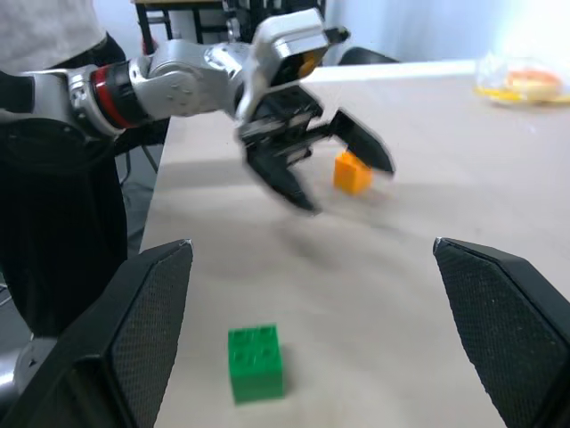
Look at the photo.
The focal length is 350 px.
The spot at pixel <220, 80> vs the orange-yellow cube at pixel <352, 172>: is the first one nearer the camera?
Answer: Yep.
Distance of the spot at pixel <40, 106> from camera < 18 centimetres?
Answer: Nope.
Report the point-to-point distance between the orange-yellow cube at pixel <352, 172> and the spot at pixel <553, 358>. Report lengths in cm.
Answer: Around 31.8 centimetres.
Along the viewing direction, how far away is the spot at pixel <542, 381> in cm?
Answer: Around 6.2 centimetres.
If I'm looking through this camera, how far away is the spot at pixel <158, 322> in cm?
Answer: Around 7.5 centimetres.
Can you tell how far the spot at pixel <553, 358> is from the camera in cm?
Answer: Around 6.0 centimetres.
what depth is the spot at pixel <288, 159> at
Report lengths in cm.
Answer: Around 31.5 centimetres.
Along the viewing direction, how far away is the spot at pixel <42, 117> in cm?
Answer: Around 30.0 centimetres.
